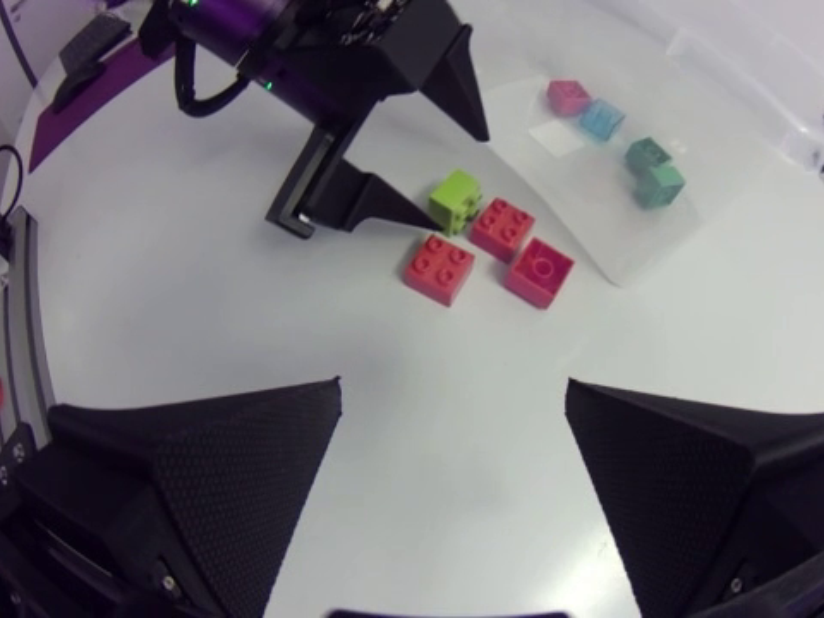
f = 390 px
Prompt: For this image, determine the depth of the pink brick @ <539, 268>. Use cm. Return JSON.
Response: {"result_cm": 24.4}

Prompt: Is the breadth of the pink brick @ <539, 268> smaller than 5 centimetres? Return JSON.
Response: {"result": true}

